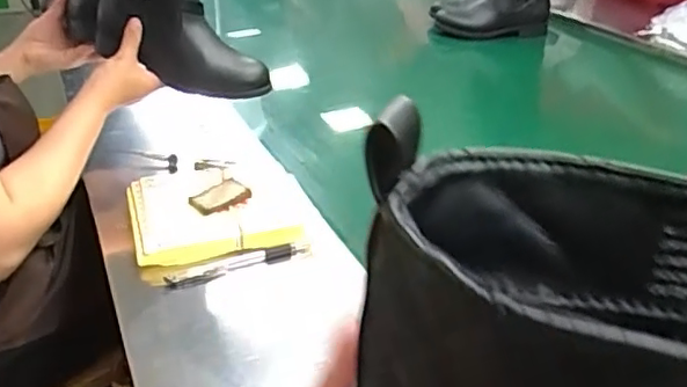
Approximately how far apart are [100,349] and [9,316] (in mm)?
176

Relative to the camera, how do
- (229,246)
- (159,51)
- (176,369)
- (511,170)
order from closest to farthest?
(511,170)
(176,369)
(229,246)
(159,51)

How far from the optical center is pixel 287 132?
1089 mm

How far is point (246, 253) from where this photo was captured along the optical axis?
701 mm

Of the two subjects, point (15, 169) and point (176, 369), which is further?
point (15, 169)

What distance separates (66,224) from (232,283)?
0.287 meters

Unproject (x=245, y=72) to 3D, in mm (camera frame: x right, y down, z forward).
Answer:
(-128, -157, 872)

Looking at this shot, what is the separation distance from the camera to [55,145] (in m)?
0.773

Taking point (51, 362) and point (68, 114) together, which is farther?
point (51, 362)

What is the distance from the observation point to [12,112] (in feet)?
2.553

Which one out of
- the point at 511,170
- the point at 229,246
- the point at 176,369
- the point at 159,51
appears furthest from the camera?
the point at 159,51

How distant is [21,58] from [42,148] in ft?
0.808

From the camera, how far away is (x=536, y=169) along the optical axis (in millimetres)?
147

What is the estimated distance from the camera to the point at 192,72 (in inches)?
33.60

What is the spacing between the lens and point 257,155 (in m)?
0.894

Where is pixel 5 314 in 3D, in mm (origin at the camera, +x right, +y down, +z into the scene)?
(-385, 138, 758)

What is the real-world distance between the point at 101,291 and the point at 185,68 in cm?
35.2

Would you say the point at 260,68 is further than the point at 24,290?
Yes

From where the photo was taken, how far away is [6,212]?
659 mm

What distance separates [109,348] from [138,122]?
311 mm

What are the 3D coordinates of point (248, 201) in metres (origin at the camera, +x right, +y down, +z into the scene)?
(-0.106, 0.008, 0.749)

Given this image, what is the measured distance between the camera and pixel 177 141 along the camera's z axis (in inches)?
35.21
